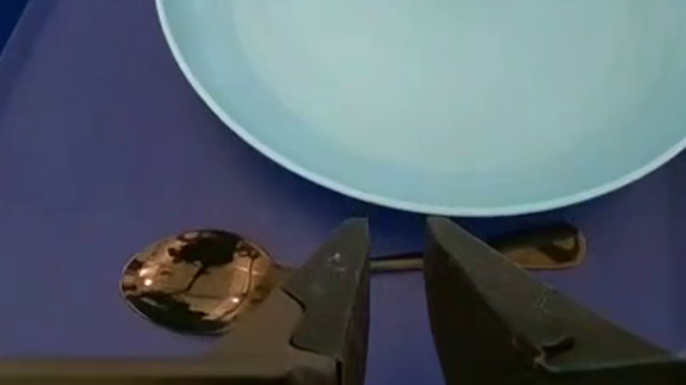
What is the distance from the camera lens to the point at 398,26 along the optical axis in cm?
24.8

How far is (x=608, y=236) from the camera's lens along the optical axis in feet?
0.707

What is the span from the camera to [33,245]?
0.730 feet

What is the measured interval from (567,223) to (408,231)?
63mm

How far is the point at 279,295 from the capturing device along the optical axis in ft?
0.244

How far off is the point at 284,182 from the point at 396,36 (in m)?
0.084

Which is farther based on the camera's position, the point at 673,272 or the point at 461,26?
the point at 461,26

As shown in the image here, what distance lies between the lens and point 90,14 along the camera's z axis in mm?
260

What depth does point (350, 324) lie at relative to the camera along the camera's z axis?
71 mm

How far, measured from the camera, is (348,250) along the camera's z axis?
0.090 meters

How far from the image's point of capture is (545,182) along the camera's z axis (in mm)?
204

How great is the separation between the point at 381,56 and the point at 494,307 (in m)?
0.189

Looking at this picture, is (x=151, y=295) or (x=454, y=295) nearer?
(x=454, y=295)

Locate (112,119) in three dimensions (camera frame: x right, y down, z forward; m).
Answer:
(-0.101, -0.032, 0.240)

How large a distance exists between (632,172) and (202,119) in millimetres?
169

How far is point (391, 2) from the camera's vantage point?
0.252 m

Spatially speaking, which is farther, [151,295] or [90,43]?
[90,43]

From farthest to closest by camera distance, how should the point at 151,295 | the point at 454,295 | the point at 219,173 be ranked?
1. the point at 219,173
2. the point at 151,295
3. the point at 454,295

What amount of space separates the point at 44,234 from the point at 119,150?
1.76 inches

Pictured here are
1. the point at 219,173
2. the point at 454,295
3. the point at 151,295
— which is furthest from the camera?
the point at 219,173

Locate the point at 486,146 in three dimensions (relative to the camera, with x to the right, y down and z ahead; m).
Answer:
(0.059, -0.019, 0.227)

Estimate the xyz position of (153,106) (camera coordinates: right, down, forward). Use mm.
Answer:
(-84, -39, 242)

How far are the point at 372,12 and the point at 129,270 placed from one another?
152 mm
